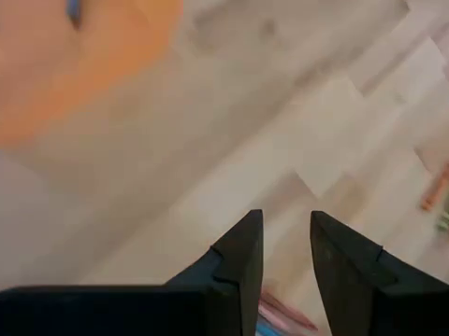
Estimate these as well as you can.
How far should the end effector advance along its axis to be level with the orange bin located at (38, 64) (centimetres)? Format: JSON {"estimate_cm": 16.1}
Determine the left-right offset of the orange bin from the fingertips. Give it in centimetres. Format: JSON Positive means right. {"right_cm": -19.1}
